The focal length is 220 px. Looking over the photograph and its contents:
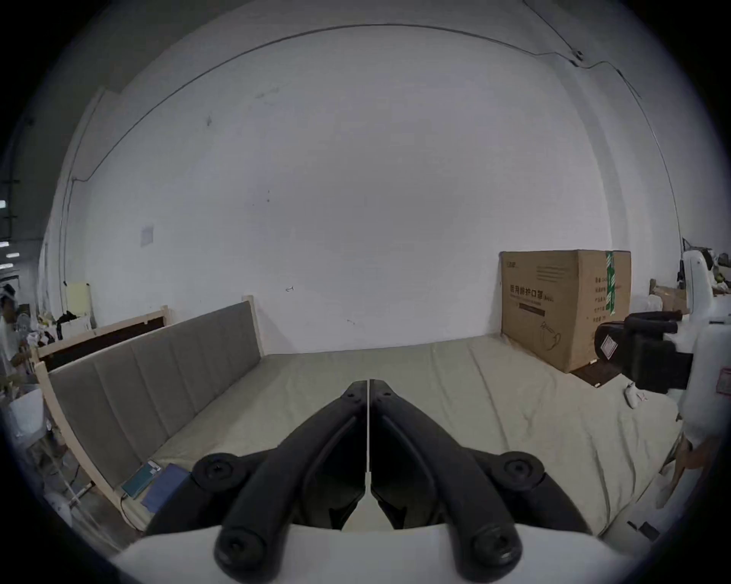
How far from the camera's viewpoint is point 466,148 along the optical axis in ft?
3.375

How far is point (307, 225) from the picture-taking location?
3.743ft

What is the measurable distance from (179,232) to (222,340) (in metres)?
1.023

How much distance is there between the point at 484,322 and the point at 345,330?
0.837m

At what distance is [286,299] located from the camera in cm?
120.3

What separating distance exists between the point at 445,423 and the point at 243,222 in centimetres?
141.5

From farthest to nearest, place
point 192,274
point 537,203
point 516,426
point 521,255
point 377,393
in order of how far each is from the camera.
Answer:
1. point 192,274
2. point 537,203
3. point 521,255
4. point 516,426
5. point 377,393

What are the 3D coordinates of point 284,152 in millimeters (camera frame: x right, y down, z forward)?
(-497, -857, 1080)

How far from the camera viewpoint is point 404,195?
109.7 centimetres

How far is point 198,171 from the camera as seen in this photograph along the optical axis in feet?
3.619

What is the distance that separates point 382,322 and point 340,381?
17.24 inches

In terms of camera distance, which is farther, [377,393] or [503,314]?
[503,314]

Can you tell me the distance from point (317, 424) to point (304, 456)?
0.056ft

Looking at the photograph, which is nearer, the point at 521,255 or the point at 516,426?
the point at 516,426

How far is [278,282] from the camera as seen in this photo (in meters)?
1.192

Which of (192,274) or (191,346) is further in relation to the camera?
(192,274)

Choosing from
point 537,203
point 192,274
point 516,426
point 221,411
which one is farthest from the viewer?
point 192,274

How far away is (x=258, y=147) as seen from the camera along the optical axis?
1.077 metres

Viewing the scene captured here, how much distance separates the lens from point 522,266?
0.921m

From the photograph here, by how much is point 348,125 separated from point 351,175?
0.348m

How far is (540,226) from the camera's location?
3.521 ft

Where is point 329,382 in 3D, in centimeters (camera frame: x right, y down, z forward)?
(-15.5, 38.1, 86.6)

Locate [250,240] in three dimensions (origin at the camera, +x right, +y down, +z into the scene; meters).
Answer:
(-0.696, -0.317, 1.163)
